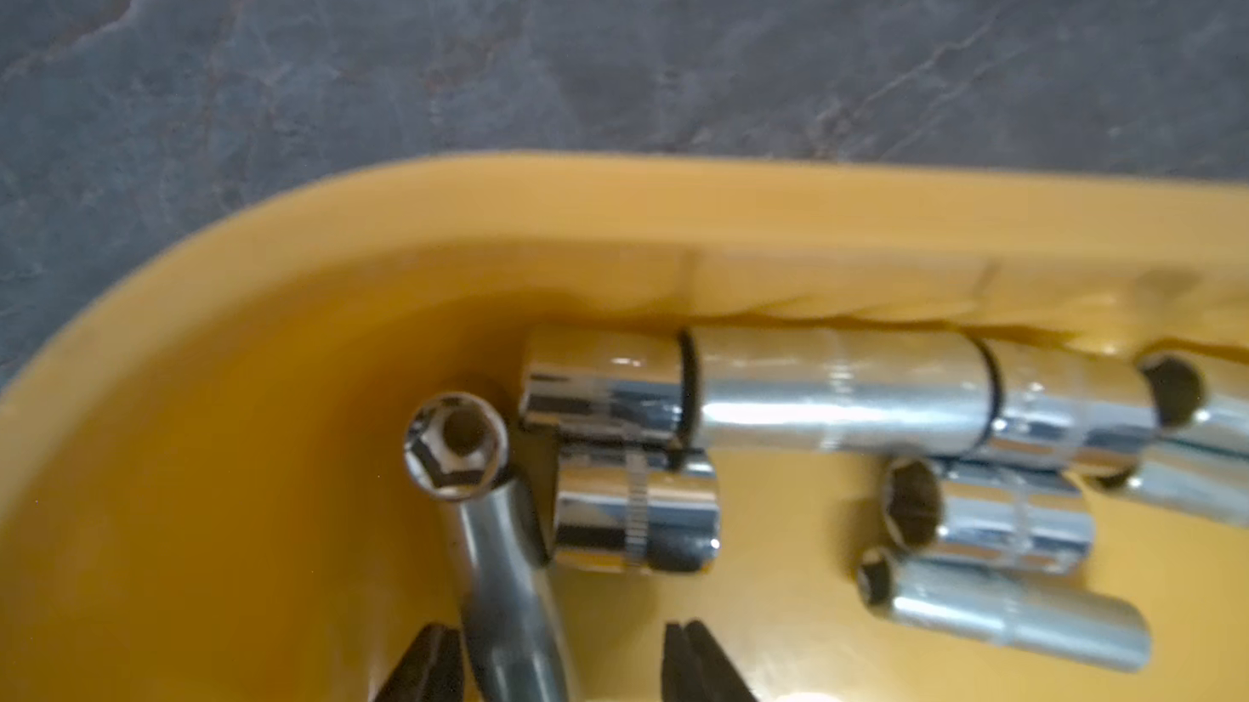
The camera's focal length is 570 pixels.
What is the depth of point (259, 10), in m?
0.103
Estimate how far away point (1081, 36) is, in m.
0.108
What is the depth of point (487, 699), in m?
0.090
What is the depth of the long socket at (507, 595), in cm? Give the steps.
Physical size ≈ 1.4 cm
Opposite edges: (460, 610), (550, 583)
Size in the image = √((550 - 460)² + (610 - 583)²) = 94 px
Depth = focal length · physical size / size in the image = 570 · 1.4 / 94 = 8.5 cm
